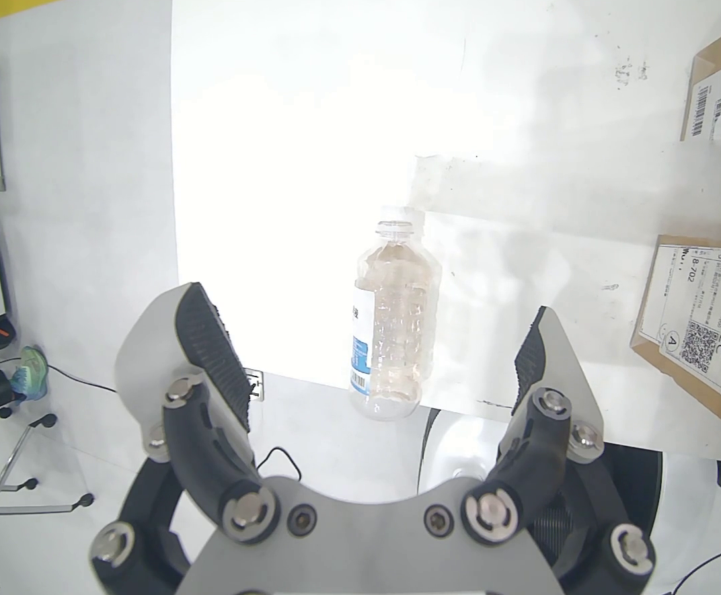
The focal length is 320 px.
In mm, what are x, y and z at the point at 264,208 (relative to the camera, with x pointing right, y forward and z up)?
(-95, 320, 88)

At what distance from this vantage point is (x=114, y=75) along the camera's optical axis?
970mm

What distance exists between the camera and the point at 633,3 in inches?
8.05

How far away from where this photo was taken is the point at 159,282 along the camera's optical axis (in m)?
1.114

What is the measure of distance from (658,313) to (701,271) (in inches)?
2.05

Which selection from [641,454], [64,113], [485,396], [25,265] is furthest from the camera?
[25,265]

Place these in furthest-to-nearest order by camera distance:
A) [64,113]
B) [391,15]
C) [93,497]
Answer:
[93,497] > [64,113] > [391,15]

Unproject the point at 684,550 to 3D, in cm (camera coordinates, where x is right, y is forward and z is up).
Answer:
(65.3, 55.4, -51.5)

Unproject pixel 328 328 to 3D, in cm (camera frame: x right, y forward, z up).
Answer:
(-3.2, 33.2, -3.2)

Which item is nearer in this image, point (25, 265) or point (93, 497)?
point (25, 265)

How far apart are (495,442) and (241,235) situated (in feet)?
1.917

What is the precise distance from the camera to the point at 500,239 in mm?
271

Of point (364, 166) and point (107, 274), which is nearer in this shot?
point (364, 166)

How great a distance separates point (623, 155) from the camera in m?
0.232

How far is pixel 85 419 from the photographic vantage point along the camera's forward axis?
1.402 m

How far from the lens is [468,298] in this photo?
0.291 meters

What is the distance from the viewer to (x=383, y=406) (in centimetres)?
25.7

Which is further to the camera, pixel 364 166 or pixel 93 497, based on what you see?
pixel 93 497

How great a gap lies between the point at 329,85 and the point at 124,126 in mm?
1086

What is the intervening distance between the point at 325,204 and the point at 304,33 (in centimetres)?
14.7

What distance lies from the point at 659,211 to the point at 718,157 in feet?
0.187

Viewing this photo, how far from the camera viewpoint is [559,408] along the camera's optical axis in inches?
3.33

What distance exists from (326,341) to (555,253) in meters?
0.228
